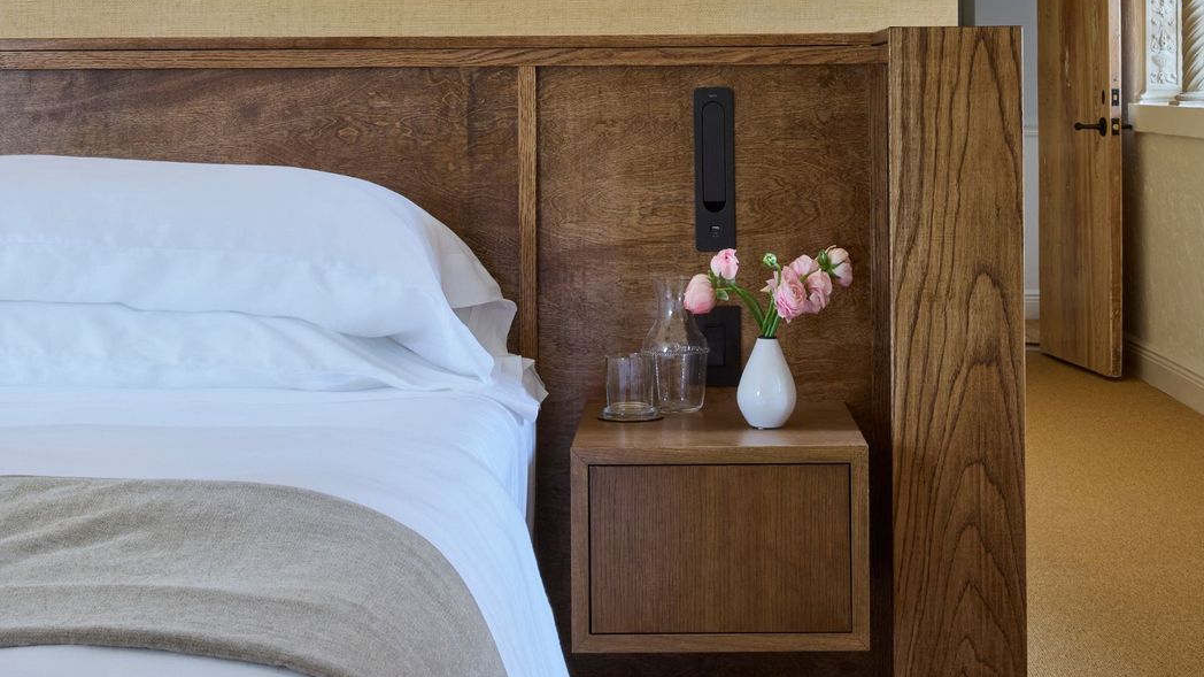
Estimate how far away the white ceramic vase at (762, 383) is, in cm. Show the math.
Edges: (766, 337), (766, 429)
True size: about 11.6 cm
Size in pixels = 429 - 337 = 92 px
Focal length: about 1460 px
Distance = focal length * true size / size in pixels = 1460 * 11.6 / 92 = 184.1 cm
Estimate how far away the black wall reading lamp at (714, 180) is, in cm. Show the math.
Edges: (712, 87), (714, 253)
True size: about 23.7 cm
Size in pixels = sqrt((714 - 712)^2 + (253 - 87)^2) = 166 px
Distance = focal length * true size / size in pixels = 1460 * 23.7 / 166 = 208.4 cm
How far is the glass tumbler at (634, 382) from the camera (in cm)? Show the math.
Edges: (632, 352), (632, 421)
True size: about 9.1 cm
Size in pixels = 421 - 352 = 69 px
Distance = focal length * true size / size in pixels = 1460 * 9.1 / 69 = 192.6 cm
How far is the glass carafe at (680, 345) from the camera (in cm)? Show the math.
Edges: (657, 278), (692, 413)
True size: about 18.7 cm
Size in pixels = sqrt((692 - 657)^2 + (413 - 278)^2) = 139 px
Distance = focal length * true size / size in pixels = 1460 * 18.7 / 139 = 196.4 cm
